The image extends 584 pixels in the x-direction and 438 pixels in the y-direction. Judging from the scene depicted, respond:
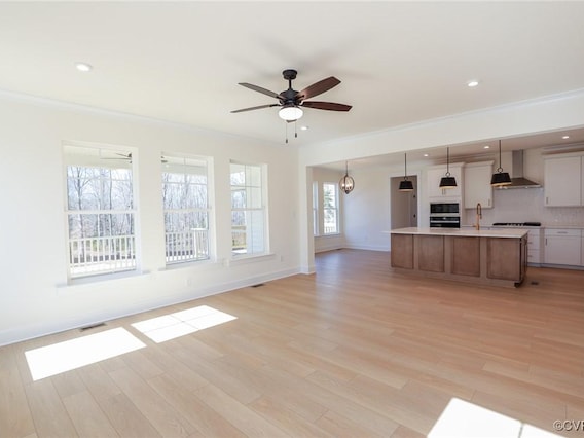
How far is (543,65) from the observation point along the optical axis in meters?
3.00

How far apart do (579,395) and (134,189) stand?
5.02 metres

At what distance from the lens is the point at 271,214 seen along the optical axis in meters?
6.18

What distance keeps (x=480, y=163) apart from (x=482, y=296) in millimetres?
4007

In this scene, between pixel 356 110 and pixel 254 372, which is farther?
pixel 356 110

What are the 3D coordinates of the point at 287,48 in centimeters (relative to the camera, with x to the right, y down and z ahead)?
(-4, -140, 258)

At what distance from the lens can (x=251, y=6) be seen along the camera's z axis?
205cm

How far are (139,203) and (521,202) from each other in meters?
8.06

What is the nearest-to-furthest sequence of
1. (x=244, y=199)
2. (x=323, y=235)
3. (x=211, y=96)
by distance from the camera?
(x=211, y=96) < (x=244, y=199) < (x=323, y=235)

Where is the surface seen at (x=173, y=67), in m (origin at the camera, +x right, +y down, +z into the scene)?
(-1.10, -1.40, 2.88)

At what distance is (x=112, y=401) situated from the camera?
2290 mm

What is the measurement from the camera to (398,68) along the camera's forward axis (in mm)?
3000

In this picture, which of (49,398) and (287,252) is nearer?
(49,398)

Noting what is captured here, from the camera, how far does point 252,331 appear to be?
11.7ft

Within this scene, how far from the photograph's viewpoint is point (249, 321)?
3913 mm

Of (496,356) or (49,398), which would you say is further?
(496,356)

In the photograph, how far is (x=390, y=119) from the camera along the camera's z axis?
15.5ft

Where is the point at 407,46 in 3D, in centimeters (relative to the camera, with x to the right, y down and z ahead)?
(95, -142, 260)

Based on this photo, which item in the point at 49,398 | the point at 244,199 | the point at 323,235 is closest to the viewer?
the point at 49,398

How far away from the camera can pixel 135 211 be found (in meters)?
4.34

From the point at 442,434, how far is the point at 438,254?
4499 millimetres

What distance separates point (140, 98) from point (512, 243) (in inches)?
230

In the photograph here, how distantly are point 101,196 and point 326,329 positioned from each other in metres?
3.40
